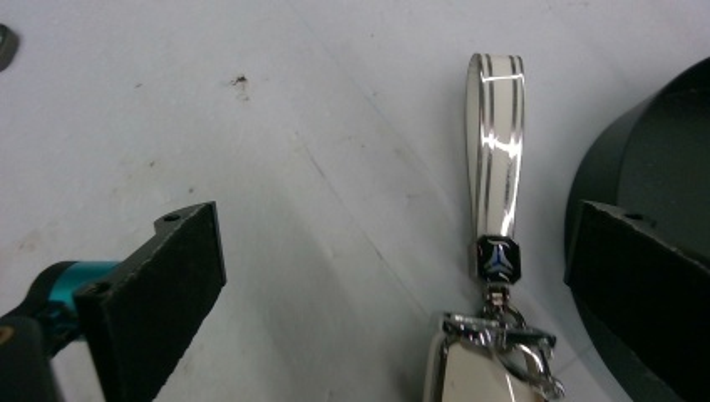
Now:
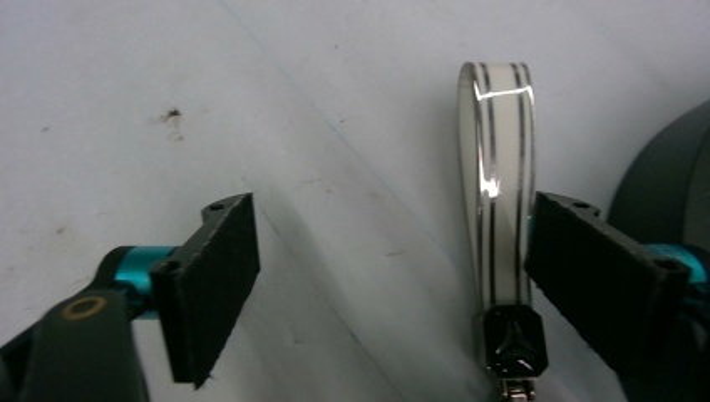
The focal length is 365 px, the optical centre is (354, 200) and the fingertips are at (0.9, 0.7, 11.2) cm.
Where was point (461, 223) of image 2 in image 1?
[463, 175]
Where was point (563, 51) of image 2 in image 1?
[550, 50]
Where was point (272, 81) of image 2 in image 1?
[320, 59]
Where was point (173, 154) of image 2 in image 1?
[240, 111]
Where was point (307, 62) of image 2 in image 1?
[348, 46]
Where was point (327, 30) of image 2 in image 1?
[365, 22]
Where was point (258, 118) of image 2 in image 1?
[309, 87]
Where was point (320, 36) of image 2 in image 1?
[360, 26]
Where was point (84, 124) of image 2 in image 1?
[169, 83]
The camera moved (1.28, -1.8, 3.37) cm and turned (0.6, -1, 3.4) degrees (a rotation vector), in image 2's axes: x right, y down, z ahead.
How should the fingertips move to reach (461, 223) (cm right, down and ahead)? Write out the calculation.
Same point in image 1: (463, 175)
Lens distortion: small
Corrected for the turn = (463, 175) rotated by (-0.6, 1, -3.4) degrees = (468, 172)
Parallax in y = 172 - 223 = -51 px
Pixels from centre = 172 - 200 = -28 px
Depth = (focal length × move down - pixels from centre × move ahead) / parallax = (365 × (-1.8) - (-28) × 3.37) / (-51) = (-657 - (-94.36)) / (-51) = -562.64 / (-51) = 11.0 cm
Right of the camera = (x - centre x) × depth / focal length = (461 - 354) × 11.0 / 365 = 3.2 cm
Down from the camera = (y - centre y) × depth / focal length = (223 - 200) × 11.0 / 365 = 0.7 cm
From the fingertips = (right, down, depth) - fingertips = (3.2, 0.7, 11.0) - (0.9, 0.7, 11.2) = (2.3, 0.0, -0.2) cm
Between the fingers? maybe
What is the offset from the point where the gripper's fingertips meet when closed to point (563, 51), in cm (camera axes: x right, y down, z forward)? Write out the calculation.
Same point in image 1: (550, 50)
Lens distortion: small
Corrected for the turn = (550, 50) rotated by (-0.6, 1, -3.4) degrees = (548, 41)
Parallax in x = 548 - 563 = -15 px
Pixels from centre = 548 - 354 = 194 px
Depth = (focal length × move right - pixels from centre × move ahead) / parallax = (365 × 1.28 - 194 × 3.37) / (-15) = (467.2 - 653.78) / (-15) = -186.58 / (-15) = 12.4 cm
Right of the camera = (x - centre x) × depth / focal length = (563 - 354) × 12.4 / 365 = 7.1 cm
Down from the camera = (y - centre y) × depth / focal length = (51 - 200) × 12.4 / 365 = -5.1 cm
From the fingertips = (right, down, depth) - fingertips = (7.1, -5.1, 12.4) - (0.9, 0.7, 11.2) = (6.2, -5.8, 1.2) cm
Between the fingers? no
